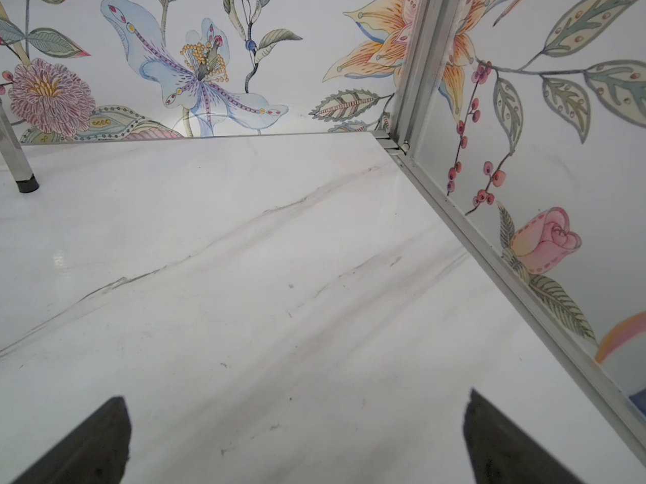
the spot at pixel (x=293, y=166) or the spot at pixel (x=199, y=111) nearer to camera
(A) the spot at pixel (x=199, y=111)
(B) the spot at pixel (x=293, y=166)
(B) the spot at pixel (x=293, y=166)
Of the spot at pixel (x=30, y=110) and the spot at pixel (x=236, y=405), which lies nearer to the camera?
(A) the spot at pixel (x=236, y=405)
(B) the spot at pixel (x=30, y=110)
(A) the spot at pixel (x=236, y=405)
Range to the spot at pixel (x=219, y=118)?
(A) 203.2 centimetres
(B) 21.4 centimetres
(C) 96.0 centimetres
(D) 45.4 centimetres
(D) 45.4 centimetres
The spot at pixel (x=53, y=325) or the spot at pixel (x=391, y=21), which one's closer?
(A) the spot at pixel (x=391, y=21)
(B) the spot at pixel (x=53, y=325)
(B) the spot at pixel (x=53, y=325)
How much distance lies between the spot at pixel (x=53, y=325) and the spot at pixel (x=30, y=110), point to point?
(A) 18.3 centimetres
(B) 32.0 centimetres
(B) 32.0 centimetres
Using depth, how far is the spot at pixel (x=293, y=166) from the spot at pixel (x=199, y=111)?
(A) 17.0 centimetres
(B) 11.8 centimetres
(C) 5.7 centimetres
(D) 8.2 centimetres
(A) 17.0 centimetres
